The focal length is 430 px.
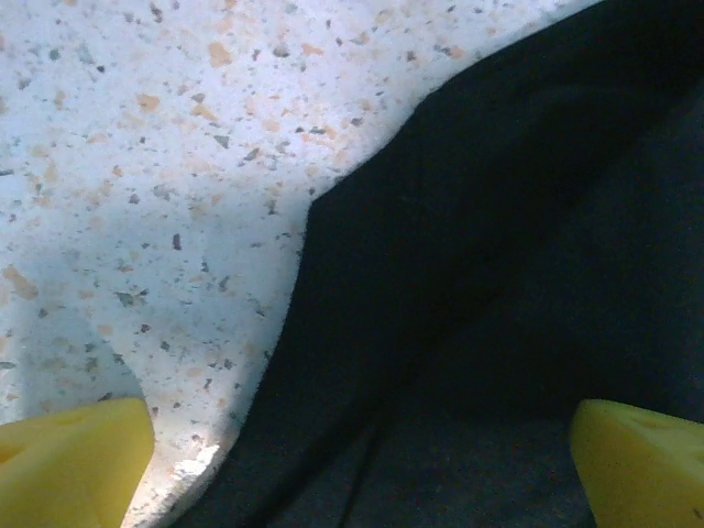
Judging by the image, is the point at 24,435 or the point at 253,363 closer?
the point at 24,435

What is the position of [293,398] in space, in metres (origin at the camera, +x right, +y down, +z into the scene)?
(-0.013, 0.030, 0.096)

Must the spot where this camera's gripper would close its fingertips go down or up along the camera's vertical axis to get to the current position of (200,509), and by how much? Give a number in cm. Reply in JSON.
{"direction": "down", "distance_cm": 2.1}

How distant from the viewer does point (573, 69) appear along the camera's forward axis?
3.90 inches

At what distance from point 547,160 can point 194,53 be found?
0.261ft

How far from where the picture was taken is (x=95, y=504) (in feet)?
0.25

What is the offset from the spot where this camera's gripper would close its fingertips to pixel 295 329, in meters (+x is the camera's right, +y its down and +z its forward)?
(-0.014, -0.020, 0.002)

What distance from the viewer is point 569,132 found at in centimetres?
9.7

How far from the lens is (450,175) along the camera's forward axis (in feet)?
0.31

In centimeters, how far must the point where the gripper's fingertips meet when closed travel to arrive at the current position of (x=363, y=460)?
1.1

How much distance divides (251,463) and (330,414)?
0.070ft

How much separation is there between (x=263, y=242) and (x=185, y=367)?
0.105 ft

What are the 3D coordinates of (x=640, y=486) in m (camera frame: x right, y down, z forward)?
(0.049, 0.038, 0.072)

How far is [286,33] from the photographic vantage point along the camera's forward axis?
0.293 ft

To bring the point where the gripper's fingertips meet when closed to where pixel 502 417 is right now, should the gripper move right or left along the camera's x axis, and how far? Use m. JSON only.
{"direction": "right", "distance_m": 0.033}

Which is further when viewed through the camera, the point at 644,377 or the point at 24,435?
the point at 644,377

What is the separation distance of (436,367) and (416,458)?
0.02 m

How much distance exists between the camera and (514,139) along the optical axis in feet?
0.31

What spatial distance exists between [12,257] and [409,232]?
0.264ft

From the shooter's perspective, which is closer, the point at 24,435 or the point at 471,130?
the point at 24,435

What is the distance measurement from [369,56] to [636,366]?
93 mm

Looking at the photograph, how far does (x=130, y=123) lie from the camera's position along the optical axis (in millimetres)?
85

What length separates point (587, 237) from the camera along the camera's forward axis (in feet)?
0.32

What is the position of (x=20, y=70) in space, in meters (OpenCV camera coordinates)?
(-0.063, -0.036, 0.080)

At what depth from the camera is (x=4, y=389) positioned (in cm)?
8.6
